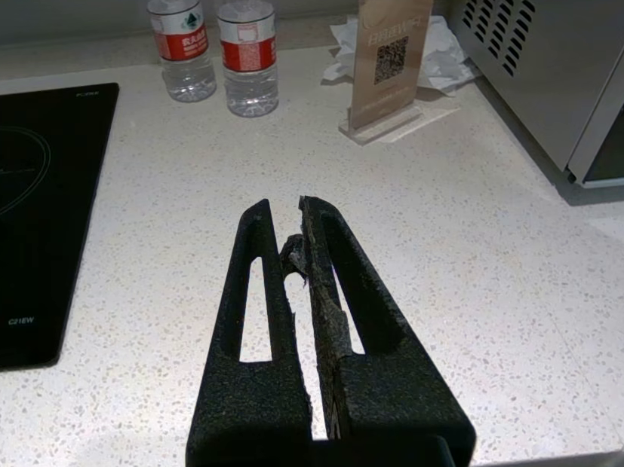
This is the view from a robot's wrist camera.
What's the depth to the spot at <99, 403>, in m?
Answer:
0.341 m
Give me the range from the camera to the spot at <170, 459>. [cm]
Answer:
31.7 cm
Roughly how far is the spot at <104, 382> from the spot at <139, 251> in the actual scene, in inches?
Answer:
5.1 in
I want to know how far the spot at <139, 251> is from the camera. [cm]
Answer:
44.0 cm
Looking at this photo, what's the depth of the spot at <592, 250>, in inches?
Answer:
18.0 in
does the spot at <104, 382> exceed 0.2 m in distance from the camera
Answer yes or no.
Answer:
yes
